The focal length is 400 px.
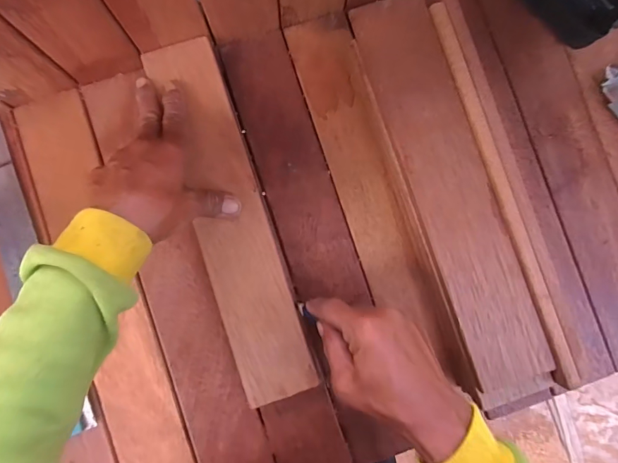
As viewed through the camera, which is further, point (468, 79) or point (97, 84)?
point (97, 84)

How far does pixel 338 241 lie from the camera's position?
0.39 m

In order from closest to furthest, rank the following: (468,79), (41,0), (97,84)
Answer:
1. (41,0)
2. (468,79)
3. (97,84)

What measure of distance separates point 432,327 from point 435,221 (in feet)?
0.36

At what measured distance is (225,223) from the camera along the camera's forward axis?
35.5 cm

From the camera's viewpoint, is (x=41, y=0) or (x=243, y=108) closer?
(x=41, y=0)

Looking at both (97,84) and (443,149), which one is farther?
(97,84)

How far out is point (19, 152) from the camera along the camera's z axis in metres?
0.36

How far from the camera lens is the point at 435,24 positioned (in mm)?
324

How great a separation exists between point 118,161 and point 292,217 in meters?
0.16

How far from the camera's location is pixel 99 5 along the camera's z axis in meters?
0.28

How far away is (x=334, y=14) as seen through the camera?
1.247 ft

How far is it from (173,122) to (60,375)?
0.649 ft

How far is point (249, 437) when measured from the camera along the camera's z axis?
0.38 metres

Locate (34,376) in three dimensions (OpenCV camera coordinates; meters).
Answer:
(-0.148, 0.078, 0.219)

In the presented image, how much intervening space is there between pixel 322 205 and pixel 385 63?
14.0 cm

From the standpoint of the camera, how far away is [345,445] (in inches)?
15.17

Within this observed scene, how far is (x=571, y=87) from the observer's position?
396 mm

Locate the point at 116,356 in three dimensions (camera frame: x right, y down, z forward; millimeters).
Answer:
(-176, 113, 371)

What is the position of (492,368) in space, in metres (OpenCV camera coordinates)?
(0.147, 0.109, 0.337)

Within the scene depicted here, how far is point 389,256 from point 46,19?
0.34 m

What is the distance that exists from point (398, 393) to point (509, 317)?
127 mm

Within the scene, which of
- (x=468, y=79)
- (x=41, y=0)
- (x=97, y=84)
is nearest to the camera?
(x=41, y=0)
